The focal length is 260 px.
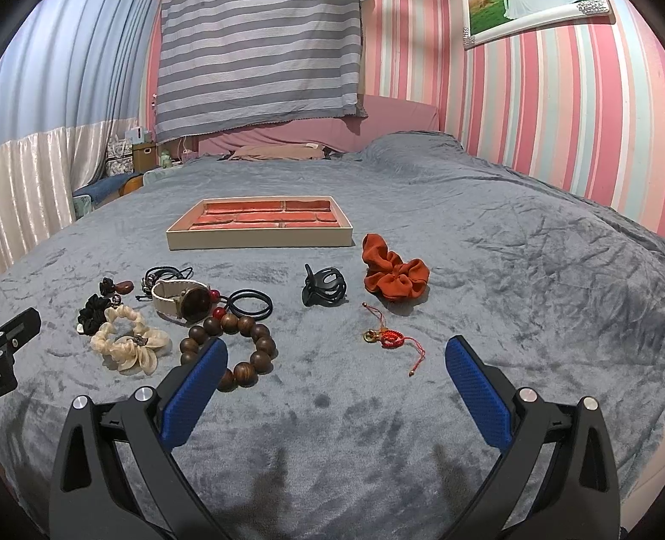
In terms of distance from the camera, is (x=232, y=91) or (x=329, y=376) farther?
(x=232, y=91)

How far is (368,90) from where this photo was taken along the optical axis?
1802mm

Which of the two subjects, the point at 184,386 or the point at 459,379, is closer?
the point at 184,386

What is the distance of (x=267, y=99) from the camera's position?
1.663 m

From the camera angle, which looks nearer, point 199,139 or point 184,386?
point 184,386

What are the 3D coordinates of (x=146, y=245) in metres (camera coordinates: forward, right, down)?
(0.419, -0.360, -0.045)

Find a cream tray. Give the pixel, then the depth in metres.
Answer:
[259,240], 0.422 metres

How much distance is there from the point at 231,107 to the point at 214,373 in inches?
85.06

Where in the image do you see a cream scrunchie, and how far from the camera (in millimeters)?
(129, 344), 183 millimeters

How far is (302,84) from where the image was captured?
1.630 meters

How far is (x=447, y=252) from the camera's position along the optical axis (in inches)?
16.71

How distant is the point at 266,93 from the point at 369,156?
0.953m

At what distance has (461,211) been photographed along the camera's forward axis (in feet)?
1.827

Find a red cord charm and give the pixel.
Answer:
[390, 337]

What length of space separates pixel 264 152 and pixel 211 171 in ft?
1.937

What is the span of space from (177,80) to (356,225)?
2171 mm

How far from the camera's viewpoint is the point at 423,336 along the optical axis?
0.889 feet

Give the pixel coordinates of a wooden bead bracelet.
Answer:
(240,340)

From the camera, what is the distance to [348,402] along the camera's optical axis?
0.195m

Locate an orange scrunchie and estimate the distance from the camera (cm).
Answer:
(394, 276), 31.5 cm

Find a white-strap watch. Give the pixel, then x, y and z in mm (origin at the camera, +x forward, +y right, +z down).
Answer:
[180, 300], at (244, -159, 32)

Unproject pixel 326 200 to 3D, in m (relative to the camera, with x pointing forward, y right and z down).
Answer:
(0.644, -0.014, -0.173)

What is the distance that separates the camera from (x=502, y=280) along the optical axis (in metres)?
0.348
